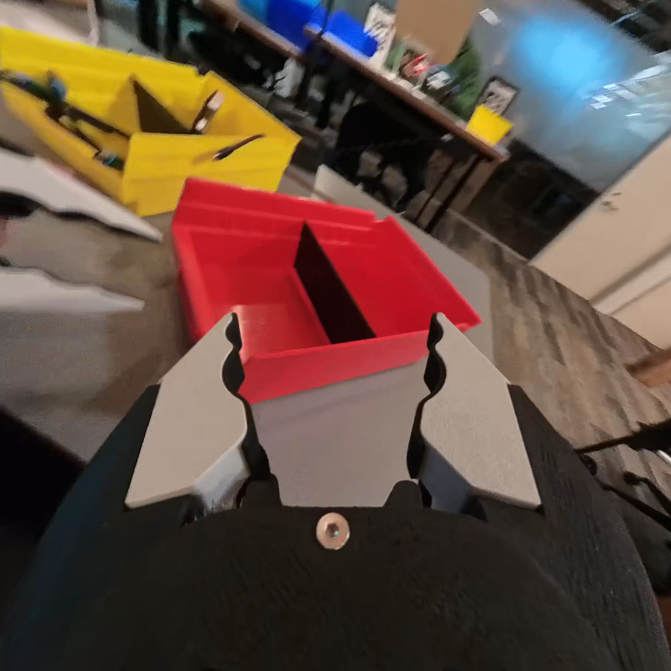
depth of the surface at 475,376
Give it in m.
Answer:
about 0.091 meters
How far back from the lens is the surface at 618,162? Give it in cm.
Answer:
about 285.9 centimeters
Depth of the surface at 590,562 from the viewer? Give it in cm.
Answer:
about 4.9 centimeters
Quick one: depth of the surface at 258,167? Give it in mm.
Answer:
about 448 millimeters
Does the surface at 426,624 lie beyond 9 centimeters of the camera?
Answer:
no
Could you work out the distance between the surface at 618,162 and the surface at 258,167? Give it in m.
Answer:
about 4.122 meters
